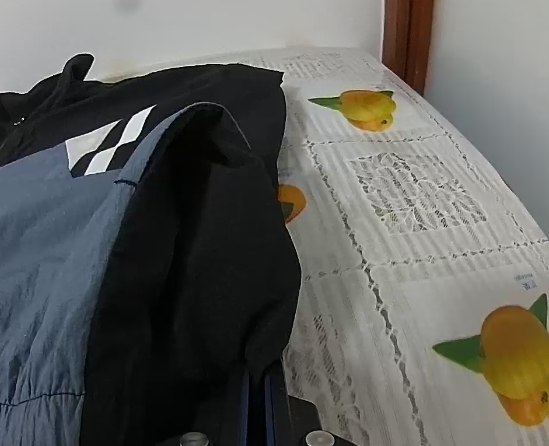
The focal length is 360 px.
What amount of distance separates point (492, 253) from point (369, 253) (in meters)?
0.081

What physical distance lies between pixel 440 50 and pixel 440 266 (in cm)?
35.5

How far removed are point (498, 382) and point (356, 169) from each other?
16.4 centimetres

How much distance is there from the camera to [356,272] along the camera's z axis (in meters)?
0.182

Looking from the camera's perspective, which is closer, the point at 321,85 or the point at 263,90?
the point at 263,90

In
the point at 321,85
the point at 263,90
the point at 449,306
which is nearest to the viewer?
the point at 449,306

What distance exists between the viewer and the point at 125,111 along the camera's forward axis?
0.979 feet

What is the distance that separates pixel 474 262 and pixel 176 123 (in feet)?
0.567

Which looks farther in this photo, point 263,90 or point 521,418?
point 263,90

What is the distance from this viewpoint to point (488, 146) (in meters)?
0.353

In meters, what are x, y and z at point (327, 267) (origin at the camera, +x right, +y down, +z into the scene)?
(0.027, 0.023, 0.185)

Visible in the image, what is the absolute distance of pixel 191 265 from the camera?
11.7cm

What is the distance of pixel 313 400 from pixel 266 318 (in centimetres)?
4.7

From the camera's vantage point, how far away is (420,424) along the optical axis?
12.4 cm

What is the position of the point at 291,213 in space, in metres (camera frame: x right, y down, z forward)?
(0.010, -0.006, 0.215)

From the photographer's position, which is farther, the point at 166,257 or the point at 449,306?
the point at 449,306

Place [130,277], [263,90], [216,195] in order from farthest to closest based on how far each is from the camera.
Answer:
[263,90]
[216,195]
[130,277]

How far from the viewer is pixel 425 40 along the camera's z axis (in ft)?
1.362

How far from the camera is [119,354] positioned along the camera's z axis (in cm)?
9.6

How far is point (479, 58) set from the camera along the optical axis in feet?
1.082

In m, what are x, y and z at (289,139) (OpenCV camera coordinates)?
(0.012, -0.065, 0.274)

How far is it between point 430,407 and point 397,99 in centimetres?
28.7

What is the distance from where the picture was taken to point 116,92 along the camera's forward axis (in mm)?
327
